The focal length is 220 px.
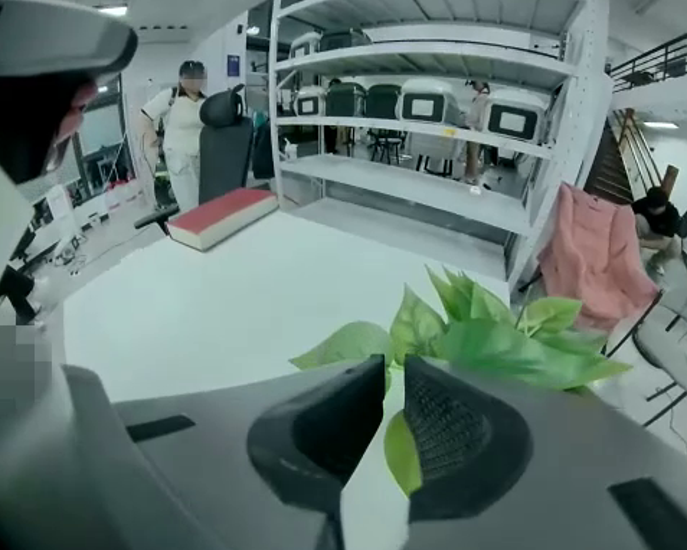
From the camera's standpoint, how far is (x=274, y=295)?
0.380 m

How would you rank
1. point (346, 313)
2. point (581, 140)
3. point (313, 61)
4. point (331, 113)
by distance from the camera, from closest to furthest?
point (346, 313), point (581, 140), point (313, 61), point (331, 113)

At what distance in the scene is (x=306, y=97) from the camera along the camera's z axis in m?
1.388

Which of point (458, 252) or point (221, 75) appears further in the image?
point (221, 75)

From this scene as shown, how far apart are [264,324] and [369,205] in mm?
2046

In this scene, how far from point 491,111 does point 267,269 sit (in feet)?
3.830

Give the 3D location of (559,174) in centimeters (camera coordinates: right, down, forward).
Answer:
(99.2, -45.5, 63.7)

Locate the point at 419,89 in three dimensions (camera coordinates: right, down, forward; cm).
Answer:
(34.8, -93.7, 82.3)

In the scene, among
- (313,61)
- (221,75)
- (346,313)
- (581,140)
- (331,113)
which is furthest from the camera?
(221,75)

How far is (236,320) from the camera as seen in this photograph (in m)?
0.341

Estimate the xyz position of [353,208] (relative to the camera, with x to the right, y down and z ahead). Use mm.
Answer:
(91, -688, 2180)

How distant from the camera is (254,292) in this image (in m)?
0.385

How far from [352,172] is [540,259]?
4.996 ft

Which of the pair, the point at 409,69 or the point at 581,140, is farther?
the point at 409,69

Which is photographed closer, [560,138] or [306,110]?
[560,138]

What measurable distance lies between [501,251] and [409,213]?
0.916 metres

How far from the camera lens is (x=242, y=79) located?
3.459 m

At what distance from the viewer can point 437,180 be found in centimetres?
145.9

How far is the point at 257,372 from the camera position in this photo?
277 millimetres

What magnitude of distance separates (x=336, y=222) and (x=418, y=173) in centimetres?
84.5

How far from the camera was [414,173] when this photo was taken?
5.137ft

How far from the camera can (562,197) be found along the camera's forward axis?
0.863 metres

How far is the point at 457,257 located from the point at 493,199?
0.499 m
